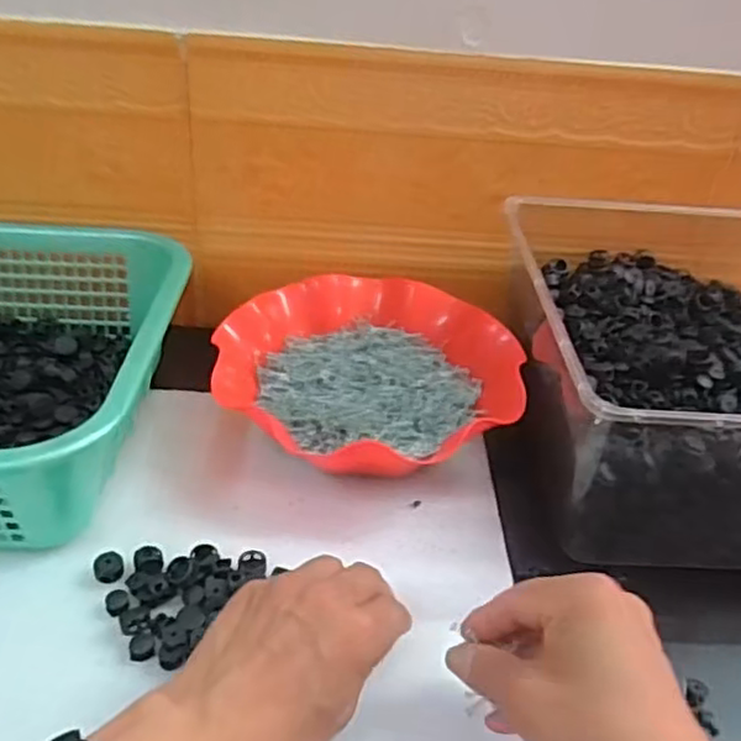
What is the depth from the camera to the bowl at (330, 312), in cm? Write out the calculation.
Edges: (209, 380), (527, 395)
True span across the view ≈ 24.5 cm
Apparent span = √((527 − 209)² + (395 − 380)²) = 318 px
Focal length ≈ 760 px
Depth = focal length × true span ÷ apparent span = 760 × 24.5 ÷ 318 = 58.6 cm
